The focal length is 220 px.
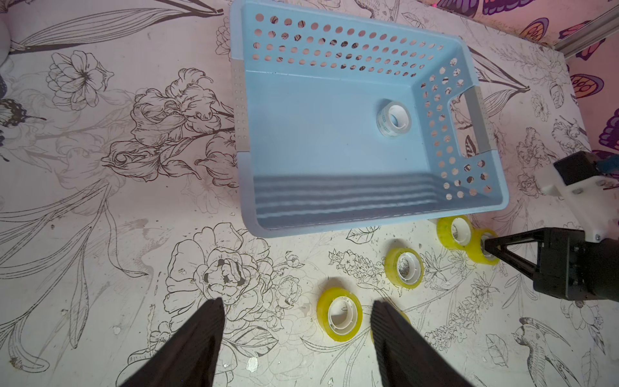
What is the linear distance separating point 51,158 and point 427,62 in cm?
44.5

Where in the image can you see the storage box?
[334, 50]

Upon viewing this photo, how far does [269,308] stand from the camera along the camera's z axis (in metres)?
0.23

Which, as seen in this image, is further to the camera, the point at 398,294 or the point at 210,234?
the point at 398,294

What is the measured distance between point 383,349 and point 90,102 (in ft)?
1.05

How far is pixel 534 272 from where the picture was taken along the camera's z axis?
24.9 centimetres

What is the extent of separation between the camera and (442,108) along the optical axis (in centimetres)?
30.2

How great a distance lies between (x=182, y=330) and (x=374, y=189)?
0.26m

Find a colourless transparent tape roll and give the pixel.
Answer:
[395,119]

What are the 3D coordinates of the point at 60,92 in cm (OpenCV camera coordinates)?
(-24.2, -9.3, 21.9)

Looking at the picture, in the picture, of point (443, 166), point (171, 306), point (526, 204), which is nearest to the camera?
point (171, 306)

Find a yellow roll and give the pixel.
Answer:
(340,313)

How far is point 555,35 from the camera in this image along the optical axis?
0.50 metres

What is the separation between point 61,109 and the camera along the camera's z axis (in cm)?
21.6

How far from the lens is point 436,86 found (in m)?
0.31

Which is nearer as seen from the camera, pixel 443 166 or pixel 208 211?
pixel 208 211

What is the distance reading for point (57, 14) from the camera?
23.3cm

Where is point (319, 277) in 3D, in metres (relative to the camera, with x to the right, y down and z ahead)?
(0.023, 0.096, 0.253)

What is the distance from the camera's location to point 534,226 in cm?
36.6

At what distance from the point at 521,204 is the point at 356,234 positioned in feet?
1.06
